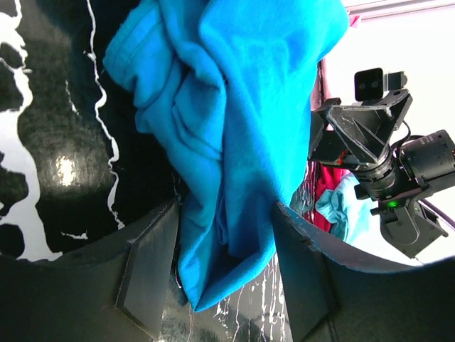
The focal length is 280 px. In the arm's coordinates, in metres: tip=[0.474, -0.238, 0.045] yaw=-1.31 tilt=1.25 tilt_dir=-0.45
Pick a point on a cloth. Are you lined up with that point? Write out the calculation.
Cloth: at (218, 73)
Spot straight below the gripper: (225, 209)
Offset right in the picture ≈ -0.032 m
Offset up in the picture ≈ 0.061 m
Picture right, in the arm's axes = (cos(yaw), sin(yaw)) = (cos(-1.31), sin(-1.31)) = (0.258, -0.966)
Picture up, in the arm's axes = (-sin(yaw), cos(yaw)) = (0.966, 0.258)
Move = offset right × picture right + offset up × picture up = -0.032 × (0.258, -0.966) + 0.061 × (0.966, 0.258) = (0.051, 0.047) m
Target = tip + move = (0.474, -0.238) + (0.051, 0.047) = (0.525, -0.191) m
Distance to move = √(0.051² + 0.047²) = 0.069 m
Lined up (within 0.02 m)? 0.069 ≥ 0.02, so no
